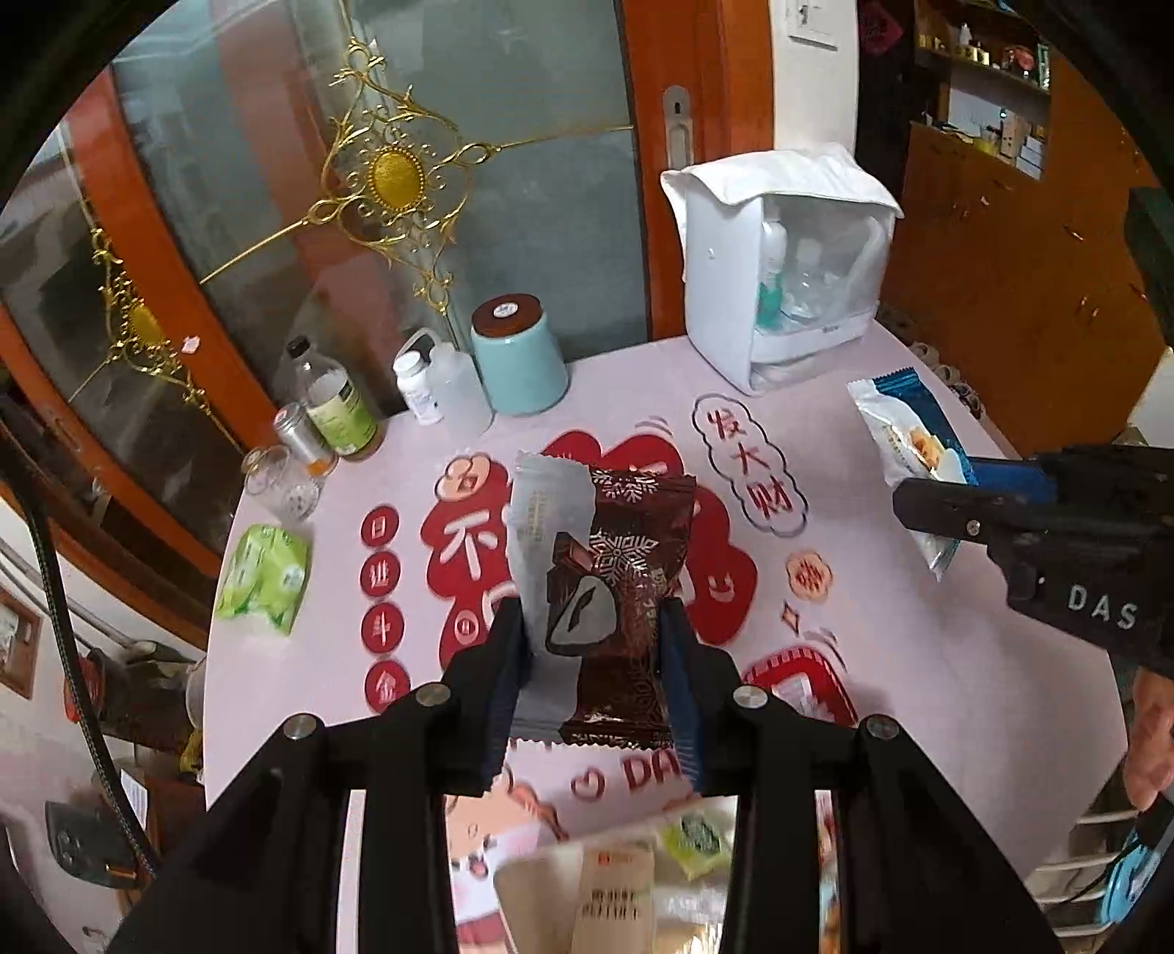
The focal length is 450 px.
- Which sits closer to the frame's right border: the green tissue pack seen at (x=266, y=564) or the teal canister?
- The teal canister
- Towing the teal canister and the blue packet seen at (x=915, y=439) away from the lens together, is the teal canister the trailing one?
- No
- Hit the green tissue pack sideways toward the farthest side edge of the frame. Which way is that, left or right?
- Right
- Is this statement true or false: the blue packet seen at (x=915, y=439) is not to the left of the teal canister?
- True
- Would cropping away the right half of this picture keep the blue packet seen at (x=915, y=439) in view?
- No
